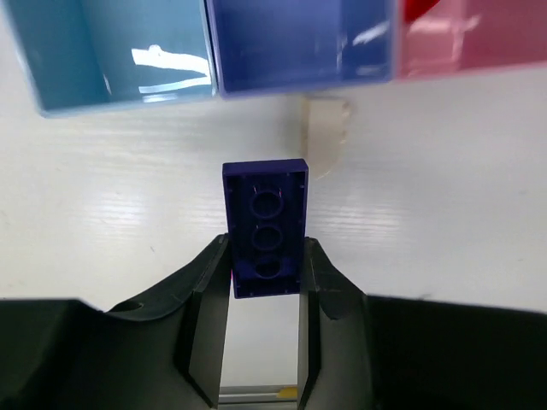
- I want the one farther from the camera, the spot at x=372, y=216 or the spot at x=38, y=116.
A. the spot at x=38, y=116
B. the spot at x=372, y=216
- B. the spot at x=372, y=216
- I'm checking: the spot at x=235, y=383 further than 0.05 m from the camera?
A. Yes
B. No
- A. Yes
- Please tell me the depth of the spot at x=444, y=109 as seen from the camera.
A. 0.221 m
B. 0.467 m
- A. 0.221 m
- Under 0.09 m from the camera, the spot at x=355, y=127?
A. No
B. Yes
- A. No
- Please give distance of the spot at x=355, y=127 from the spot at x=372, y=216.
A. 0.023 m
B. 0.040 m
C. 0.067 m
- C. 0.067 m
